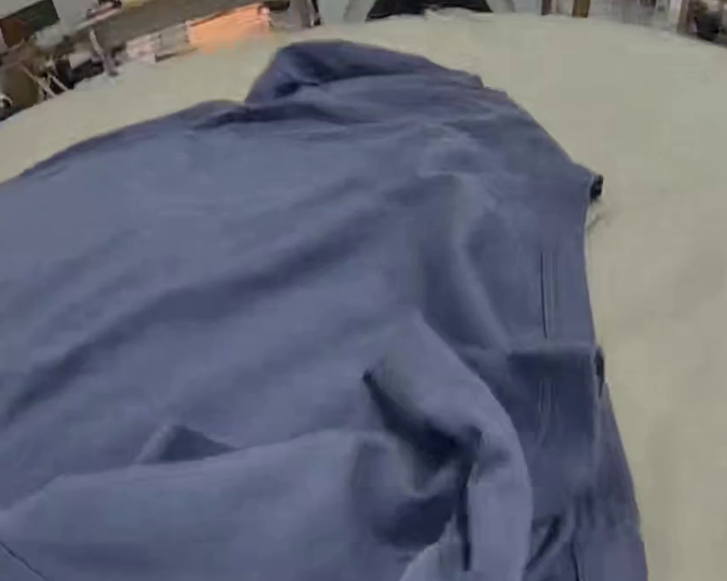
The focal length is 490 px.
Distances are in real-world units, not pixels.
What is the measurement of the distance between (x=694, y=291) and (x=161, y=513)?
239 millimetres

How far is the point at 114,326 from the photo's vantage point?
0.660 feet

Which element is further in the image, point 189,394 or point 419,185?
point 419,185

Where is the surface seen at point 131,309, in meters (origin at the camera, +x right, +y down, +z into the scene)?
(-0.104, 0.003, 0.209)

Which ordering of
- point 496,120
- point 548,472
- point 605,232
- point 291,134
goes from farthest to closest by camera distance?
point 291,134, point 496,120, point 605,232, point 548,472

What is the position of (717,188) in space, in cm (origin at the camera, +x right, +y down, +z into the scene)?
(21.1, -7.8, 25.1)

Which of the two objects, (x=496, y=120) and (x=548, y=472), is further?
(x=496, y=120)

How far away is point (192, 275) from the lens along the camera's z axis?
8.57 inches

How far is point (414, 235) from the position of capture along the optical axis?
206 millimetres

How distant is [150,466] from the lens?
18.5 centimetres

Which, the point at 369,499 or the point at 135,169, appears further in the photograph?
the point at 135,169

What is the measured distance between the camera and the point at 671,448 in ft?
0.417

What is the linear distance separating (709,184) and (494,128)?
13.7 cm

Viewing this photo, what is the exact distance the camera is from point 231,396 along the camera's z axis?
0.535 ft

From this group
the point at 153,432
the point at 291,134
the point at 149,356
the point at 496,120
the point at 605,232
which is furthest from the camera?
the point at 291,134

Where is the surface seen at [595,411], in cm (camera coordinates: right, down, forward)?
(7.2, 3.5, 13.7)

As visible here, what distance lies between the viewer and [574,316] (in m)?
0.170

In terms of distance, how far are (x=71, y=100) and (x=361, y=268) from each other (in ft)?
3.257

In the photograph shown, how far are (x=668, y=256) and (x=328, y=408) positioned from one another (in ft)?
0.545

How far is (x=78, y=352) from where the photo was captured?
191mm

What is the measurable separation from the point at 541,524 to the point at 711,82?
1.938 ft

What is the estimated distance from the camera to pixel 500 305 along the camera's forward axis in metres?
0.173

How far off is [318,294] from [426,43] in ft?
1.659
